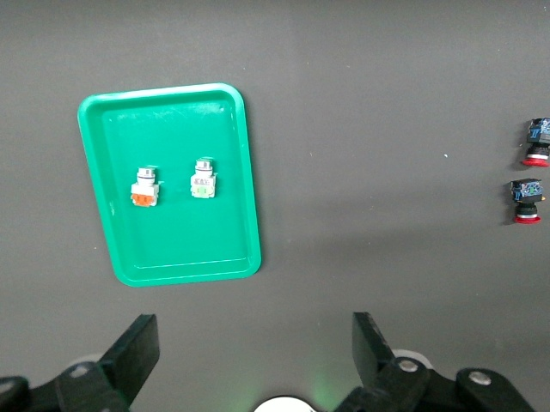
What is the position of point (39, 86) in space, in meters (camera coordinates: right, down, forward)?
(-0.384, -0.200, 0.534)

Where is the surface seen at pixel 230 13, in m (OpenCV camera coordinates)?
(-0.072, -0.304, 0.511)

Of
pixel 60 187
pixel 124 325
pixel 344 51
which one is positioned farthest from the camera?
pixel 124 325

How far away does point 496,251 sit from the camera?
62.1 centimetres

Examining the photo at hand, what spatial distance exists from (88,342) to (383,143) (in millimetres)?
680

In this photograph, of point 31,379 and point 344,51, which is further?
point 31,379

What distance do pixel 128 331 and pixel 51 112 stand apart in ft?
1.83

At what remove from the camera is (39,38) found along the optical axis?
516 mm

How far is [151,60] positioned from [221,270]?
1.213 ft

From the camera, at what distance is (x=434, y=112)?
1.817ft

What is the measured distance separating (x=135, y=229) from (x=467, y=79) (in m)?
0.62

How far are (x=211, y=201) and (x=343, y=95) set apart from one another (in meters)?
0.29

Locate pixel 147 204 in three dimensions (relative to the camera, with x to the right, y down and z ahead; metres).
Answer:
(-0.220, -0.008, 0.561)

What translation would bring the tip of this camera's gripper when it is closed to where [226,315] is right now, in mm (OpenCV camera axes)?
(-89, 144, 485)

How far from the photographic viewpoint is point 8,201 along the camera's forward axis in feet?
1.91

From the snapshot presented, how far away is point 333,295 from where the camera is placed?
64.1 cm

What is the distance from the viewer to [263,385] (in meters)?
0.69

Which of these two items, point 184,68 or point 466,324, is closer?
point 184,68

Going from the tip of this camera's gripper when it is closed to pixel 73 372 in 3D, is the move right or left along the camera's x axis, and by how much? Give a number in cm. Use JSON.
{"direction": "left", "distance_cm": 5.4}

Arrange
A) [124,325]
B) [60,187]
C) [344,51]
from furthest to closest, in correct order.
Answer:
1. [124,325]
2. [60,187]
3. [344,51]

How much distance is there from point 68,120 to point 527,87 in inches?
30.00

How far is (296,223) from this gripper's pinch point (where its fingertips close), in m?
0.44

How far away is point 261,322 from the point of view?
654 mm

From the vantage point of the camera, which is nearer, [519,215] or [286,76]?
[286,76]

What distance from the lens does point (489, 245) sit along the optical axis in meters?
0.62

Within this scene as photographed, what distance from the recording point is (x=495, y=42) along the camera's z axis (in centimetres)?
52.7

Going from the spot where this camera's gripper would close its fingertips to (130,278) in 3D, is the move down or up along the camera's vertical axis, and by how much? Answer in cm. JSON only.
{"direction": "down", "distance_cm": 6.2}
